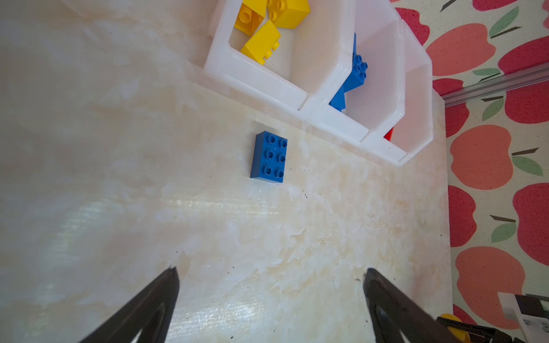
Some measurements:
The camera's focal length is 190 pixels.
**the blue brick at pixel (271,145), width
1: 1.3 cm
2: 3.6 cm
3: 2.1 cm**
2

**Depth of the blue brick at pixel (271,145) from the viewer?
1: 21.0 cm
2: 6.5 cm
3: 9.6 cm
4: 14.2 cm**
1

